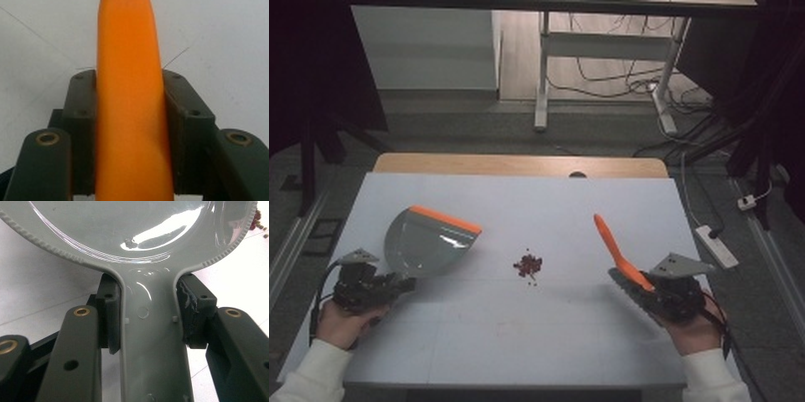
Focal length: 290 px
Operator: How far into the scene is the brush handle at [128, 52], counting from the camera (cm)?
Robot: 10.1
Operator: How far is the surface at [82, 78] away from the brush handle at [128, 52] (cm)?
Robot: 2.0
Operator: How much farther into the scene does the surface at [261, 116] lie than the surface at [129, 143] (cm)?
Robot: 14.6
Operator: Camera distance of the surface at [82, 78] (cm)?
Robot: 10.5
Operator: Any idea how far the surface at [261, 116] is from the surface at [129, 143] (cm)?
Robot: 17.5
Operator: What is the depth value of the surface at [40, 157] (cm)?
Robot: 6.4
